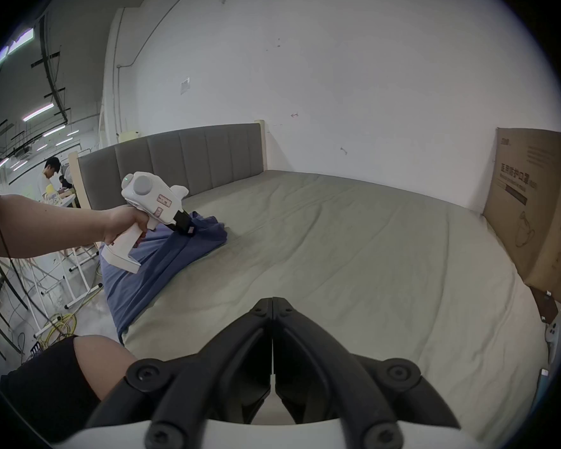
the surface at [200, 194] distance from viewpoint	887mm
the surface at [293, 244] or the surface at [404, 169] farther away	the surface at [404, 169]
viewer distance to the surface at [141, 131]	2570mm
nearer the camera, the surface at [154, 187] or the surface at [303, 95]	the surface at [154, 187]
